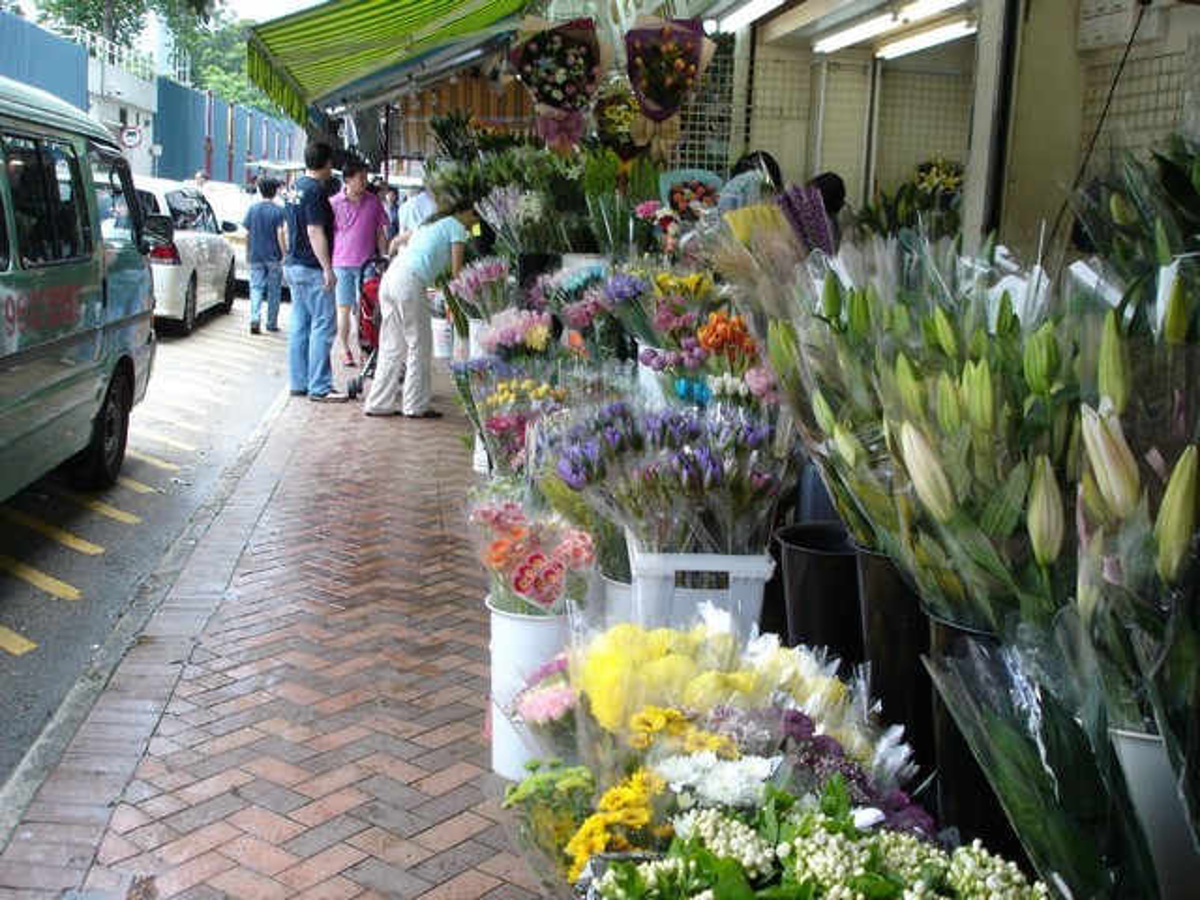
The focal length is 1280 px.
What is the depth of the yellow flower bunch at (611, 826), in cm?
192.7
